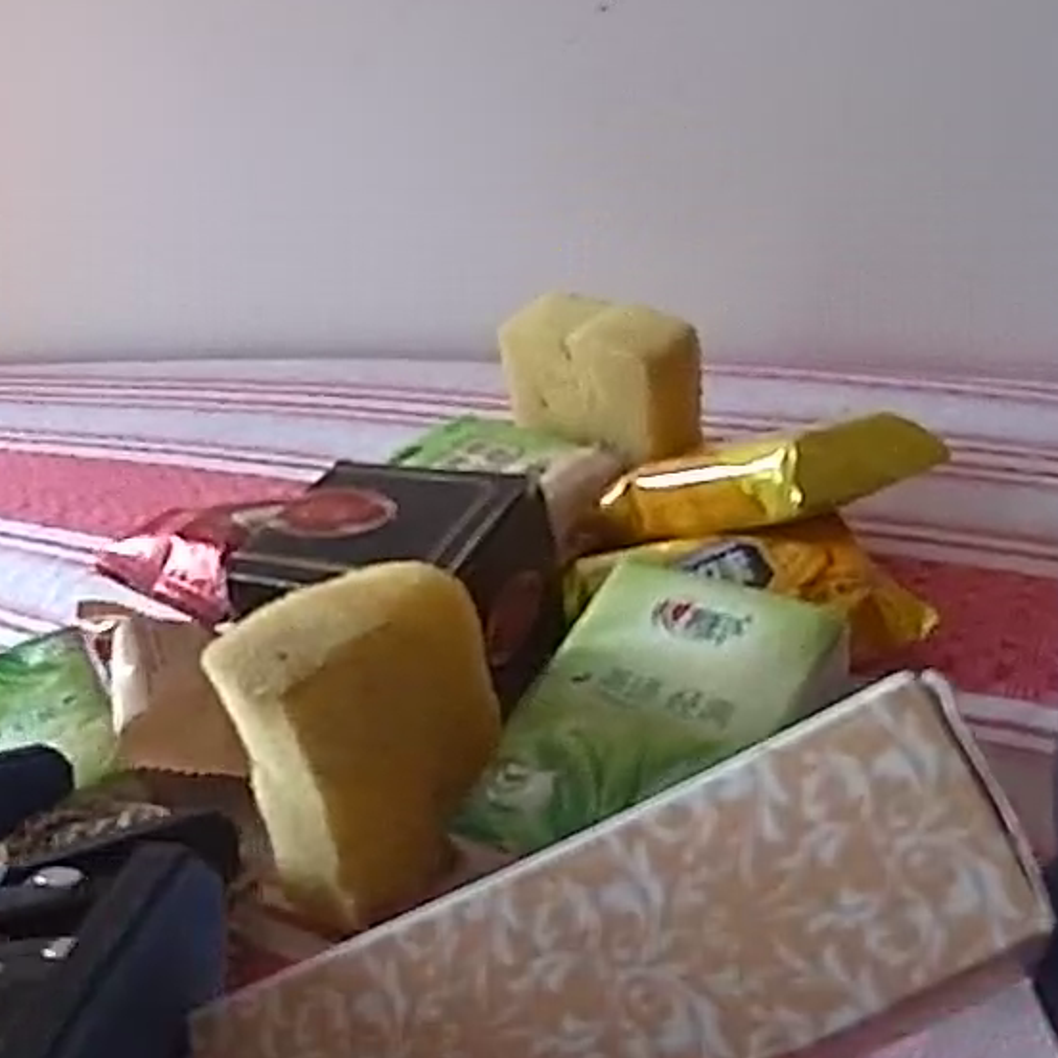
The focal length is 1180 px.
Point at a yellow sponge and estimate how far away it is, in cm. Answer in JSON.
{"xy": [361, 689], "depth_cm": 20.6}
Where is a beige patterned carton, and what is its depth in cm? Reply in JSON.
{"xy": [840, 886], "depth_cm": 9.4}
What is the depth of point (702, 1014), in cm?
9.3
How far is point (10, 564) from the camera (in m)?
0.396
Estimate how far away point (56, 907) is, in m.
0.152
